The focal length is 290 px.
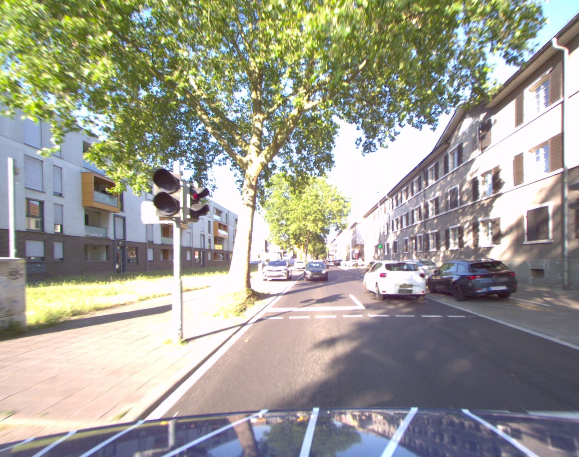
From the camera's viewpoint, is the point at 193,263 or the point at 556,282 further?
the point at 193,263

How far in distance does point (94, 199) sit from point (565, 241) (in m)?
32.0

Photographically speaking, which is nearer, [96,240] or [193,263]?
[96,240]

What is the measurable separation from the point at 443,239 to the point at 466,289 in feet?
46.5

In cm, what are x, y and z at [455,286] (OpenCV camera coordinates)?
(613, 209, 989)

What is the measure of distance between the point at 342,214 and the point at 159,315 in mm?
47431

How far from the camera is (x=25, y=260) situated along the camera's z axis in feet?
70.4

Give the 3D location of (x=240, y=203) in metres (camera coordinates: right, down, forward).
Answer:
(-1.75, -0.90, 11.44)

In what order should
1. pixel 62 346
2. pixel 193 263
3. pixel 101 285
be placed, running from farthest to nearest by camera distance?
pixel 193 263 → pixel 101 285 → pixel 62 346

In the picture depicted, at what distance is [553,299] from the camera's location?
904 cm

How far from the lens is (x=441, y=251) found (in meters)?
21.8

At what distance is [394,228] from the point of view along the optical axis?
3595cm

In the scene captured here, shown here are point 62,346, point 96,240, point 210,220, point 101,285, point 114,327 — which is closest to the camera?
point 62,346

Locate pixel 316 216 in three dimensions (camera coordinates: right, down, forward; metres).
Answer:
(5.16, -1.94, 51.68)

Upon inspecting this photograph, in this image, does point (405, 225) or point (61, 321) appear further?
point (405, 225)

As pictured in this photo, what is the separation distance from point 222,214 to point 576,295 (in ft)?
197

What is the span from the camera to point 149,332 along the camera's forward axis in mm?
6495

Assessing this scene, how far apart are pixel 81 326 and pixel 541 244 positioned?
54.3 feet

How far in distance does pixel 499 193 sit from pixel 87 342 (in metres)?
18.1

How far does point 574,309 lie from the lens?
7369 mm

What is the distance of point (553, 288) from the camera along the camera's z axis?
10.8 metres

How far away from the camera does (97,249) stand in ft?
97.2

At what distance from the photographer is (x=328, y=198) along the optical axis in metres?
54.1
